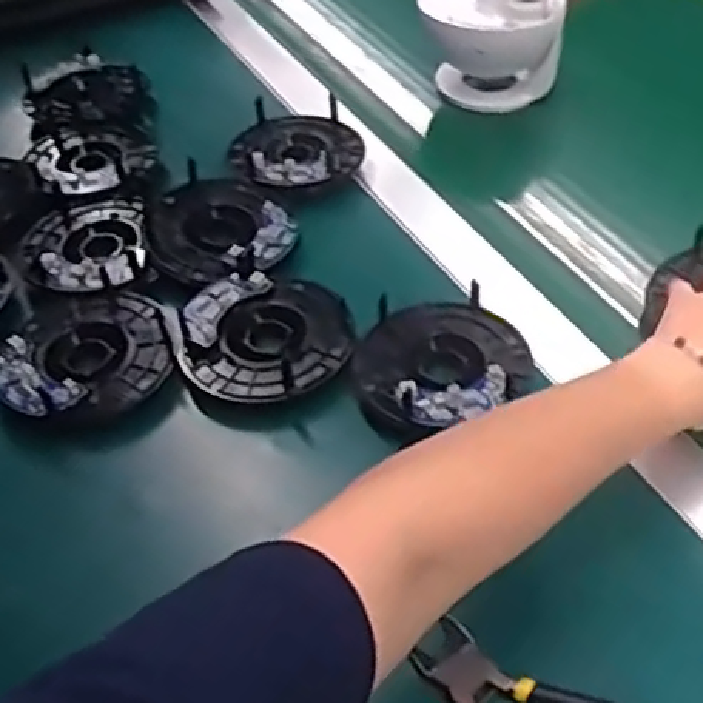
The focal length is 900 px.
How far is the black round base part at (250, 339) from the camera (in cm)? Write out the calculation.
Opposite edges: (167, 328), (355, 330)
True span ≈ 11.4 cm
Span in pixels = √((355 − 167)² + (330 − 328)²) = 188 px
Depth = focal length × true span ÷ span in pixels = 900 × 11.4 ÷ 188 = 54.6 cm
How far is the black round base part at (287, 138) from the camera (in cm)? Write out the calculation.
Opposite edges: (228, 147), (365, 147)
True span ≈ 10.5 cm
Span in pixels = 365 − 228 = 137 px
Depth = focal length × true span ÷ span in pixels = 900 × 10.5 ÷ 137 = 69.0 cm
